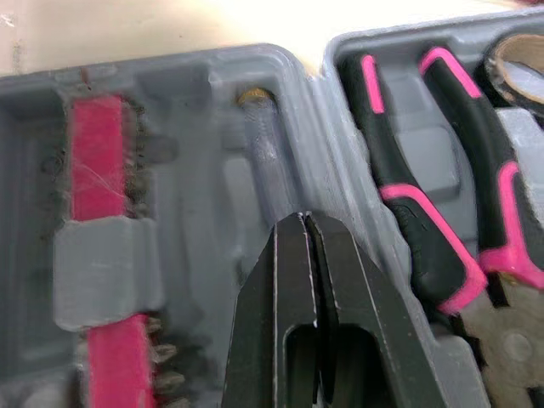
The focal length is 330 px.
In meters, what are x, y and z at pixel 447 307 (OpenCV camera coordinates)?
(0.053, 0.031, 0.098)

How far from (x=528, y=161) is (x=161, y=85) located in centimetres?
13.5

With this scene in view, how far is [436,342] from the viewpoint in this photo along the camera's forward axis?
0.312 feet

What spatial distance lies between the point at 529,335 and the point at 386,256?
0.048m

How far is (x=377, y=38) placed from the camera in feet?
0.417

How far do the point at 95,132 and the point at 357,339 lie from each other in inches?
4.02

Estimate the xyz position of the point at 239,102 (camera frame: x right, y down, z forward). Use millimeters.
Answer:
(-11, -37, 122)

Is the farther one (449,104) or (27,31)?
(27,31)

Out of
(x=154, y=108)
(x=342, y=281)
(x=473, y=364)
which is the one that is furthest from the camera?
(x=154, y=108)

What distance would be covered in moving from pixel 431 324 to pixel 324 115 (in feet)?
0.248

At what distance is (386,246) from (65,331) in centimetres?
9.9

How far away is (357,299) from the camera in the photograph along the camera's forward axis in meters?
0.061

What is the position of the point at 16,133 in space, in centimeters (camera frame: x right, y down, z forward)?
(-9.0, -2.4, 11.8)

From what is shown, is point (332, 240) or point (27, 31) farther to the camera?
point (27, 31)

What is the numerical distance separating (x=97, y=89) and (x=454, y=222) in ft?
0.440

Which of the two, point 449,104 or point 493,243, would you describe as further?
point 449,104

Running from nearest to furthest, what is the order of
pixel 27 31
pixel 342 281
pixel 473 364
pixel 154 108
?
pixel 342 281 → pixel 473 364 → pixel 154 108 → pixel 27 31

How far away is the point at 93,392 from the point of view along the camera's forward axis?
0.087 m

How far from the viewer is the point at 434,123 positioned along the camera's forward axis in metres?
0.129

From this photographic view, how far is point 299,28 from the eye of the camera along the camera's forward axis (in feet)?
0.513

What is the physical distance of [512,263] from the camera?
0.330ft

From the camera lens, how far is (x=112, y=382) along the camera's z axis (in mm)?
87

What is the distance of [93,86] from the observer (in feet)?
0.374
